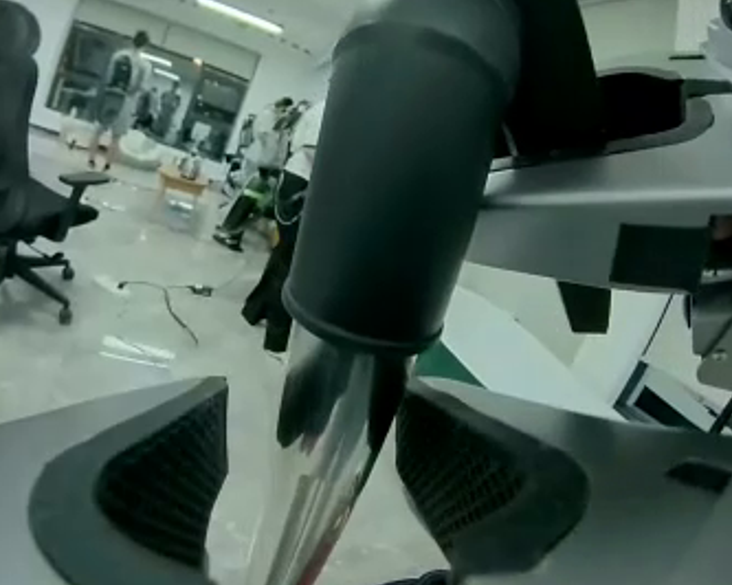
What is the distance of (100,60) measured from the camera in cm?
295.0

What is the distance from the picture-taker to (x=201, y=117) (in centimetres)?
382.2

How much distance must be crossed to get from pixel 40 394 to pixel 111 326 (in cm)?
48.4

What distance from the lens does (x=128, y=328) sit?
1266 mm

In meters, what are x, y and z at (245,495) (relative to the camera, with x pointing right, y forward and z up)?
(-0.338, 0.922, -0.627)

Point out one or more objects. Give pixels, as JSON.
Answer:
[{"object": "chrome wand tube", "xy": [315, 506]}]

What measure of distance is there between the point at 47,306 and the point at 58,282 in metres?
0.22

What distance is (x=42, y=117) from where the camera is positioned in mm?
3006

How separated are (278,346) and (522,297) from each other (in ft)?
4.29

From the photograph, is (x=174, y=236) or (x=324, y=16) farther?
(x=324, y=16)

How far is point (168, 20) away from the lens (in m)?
3.02

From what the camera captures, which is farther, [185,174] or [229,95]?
[229,95]

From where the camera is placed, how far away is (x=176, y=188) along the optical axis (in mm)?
2634

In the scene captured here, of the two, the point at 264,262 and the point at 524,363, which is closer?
the point at 524,363

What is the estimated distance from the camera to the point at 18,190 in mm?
720

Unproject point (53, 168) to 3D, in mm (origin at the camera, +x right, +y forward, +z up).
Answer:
(-3293, 2424, 1158)

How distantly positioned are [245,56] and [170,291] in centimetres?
386.1

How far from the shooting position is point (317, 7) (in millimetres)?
3205
